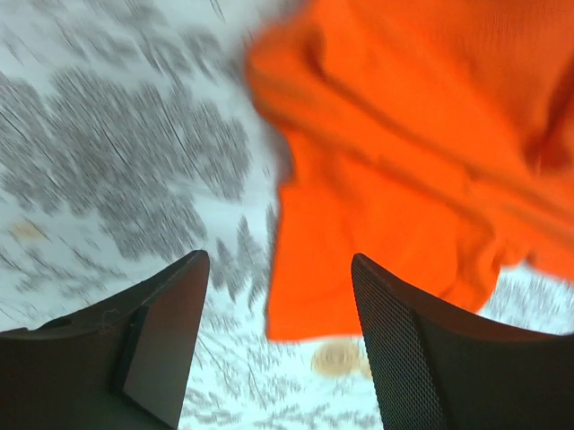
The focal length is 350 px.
**From the camera, how far is the spot at [177, 211]?**
Its depth is about 20.4 centimetres.

**Give the depth of the spot at [180, 254] relative to the camera.**
I'd estimate 21.6 centimetres.

**Work out how far the spot at [181, 402] is from the camera's viewpoint.**
I'd estimate 11.6 centimetres.

**Estimate how far from the lens the spot at [255, 245] is.**
Roughly 22.0 centimetres.

**What depth would a depth sensor at the camera report for the spot at [72, 407]?**
Somewhere near 6.0 centimetres.

**Let me check the distance from the spot at [181, 402] to the spot at [177, 211].**
That's roughly 11.3 centimetres.

**Any idea how far the spot at [31, 40] is from the spot at [180, 254]?**
Somewhere around 13.0 centimetres.

